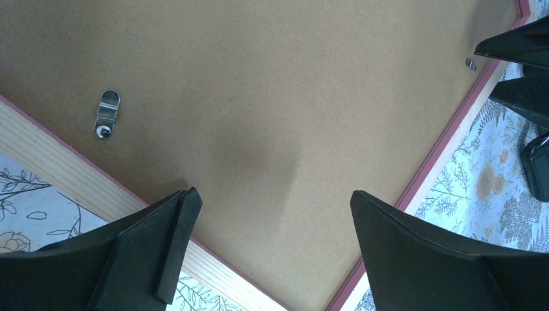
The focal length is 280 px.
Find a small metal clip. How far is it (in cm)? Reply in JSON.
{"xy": [107, 111], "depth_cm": 13.0}
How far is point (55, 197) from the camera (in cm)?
13.3
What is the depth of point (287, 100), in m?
0.18
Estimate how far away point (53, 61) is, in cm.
11.9
